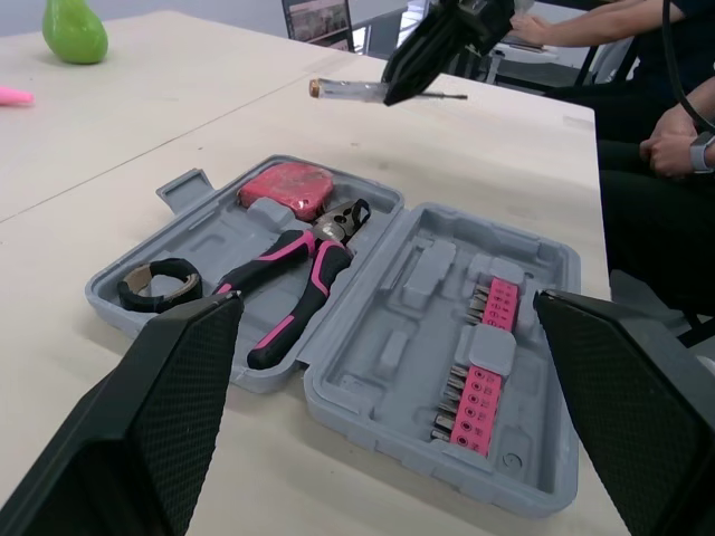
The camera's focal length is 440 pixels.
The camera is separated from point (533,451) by 0.192 m.
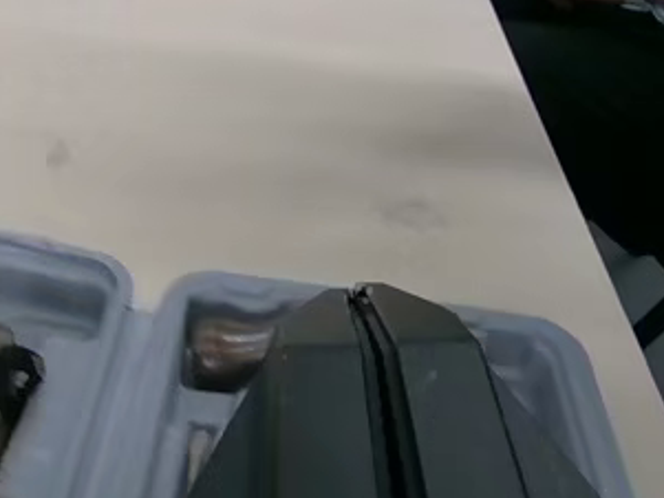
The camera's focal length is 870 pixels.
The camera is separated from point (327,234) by 0.305 m.
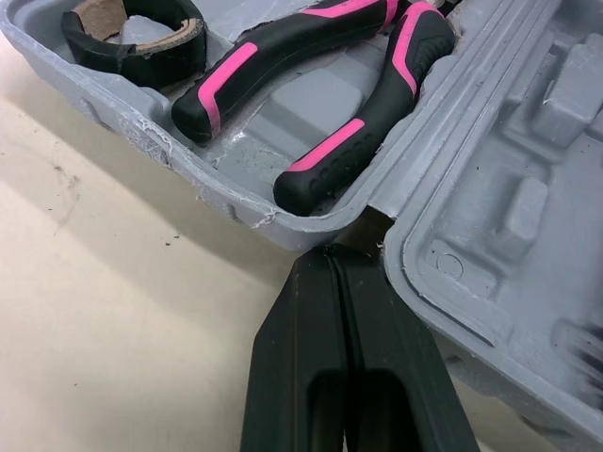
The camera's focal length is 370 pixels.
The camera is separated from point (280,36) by 0.115 m.
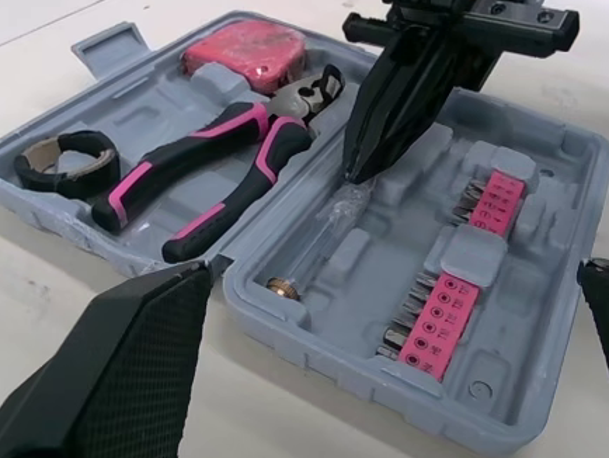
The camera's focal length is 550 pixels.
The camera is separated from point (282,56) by 0.318 m.
